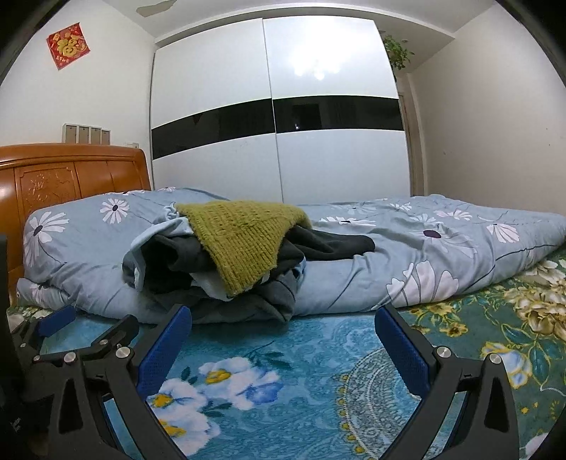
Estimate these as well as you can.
* **the point at column 352, row 129 depth value:** 1.42 meters.
* **the point at column 275, row 198 camera distance:** 1.59 meters.
* **the point at column 415, row 109 depth value:** 2.38 meters.
* **camera depth of the point at column 439, row 272:** 0.28 meters.
* **straight-line distance the point at column 372, row 159 to the point at column 415, row 109:** 2.14 meters.
* **the point at column 280, row 347 z-depth:** 0.25 meters.
* **the point at column 372, row 159 depth:** 1.47 meters.
* **the point at column 358, row 183 distance from lens:** 1.52 meters.
